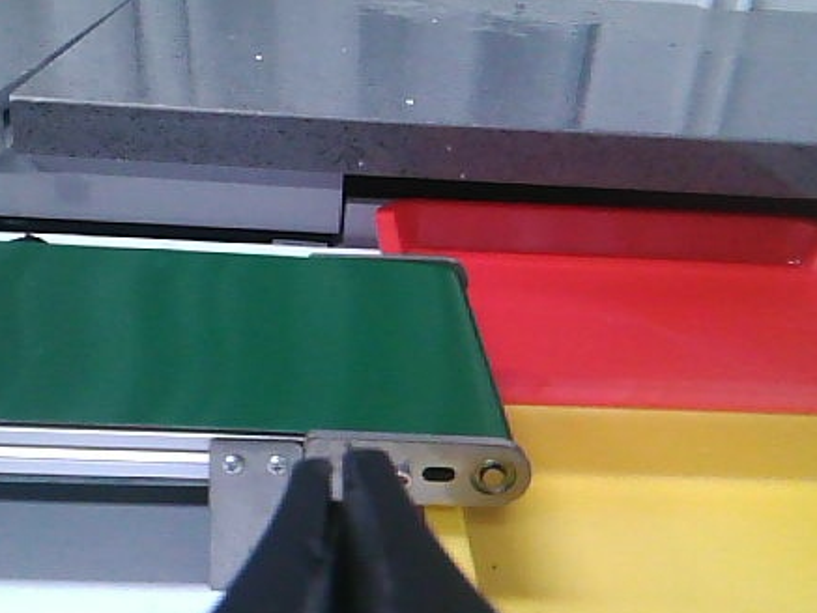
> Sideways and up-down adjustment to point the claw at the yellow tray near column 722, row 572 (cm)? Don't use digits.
Fifteen centimetres right; seventeen centimetres down.
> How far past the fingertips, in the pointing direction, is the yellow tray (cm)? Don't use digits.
Twenty centimetres.
